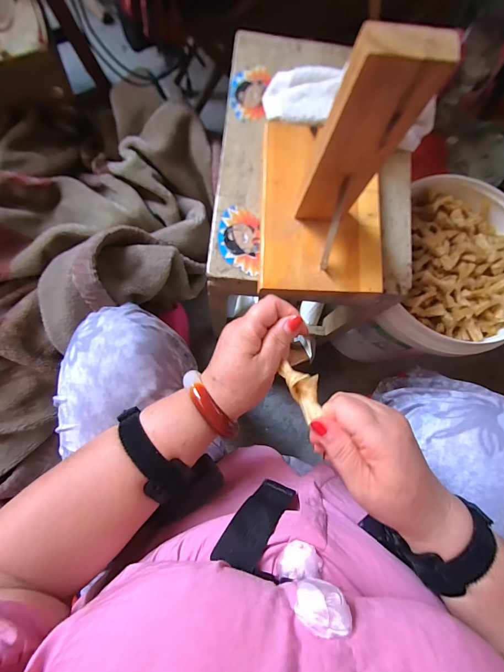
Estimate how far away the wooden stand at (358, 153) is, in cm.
29.7
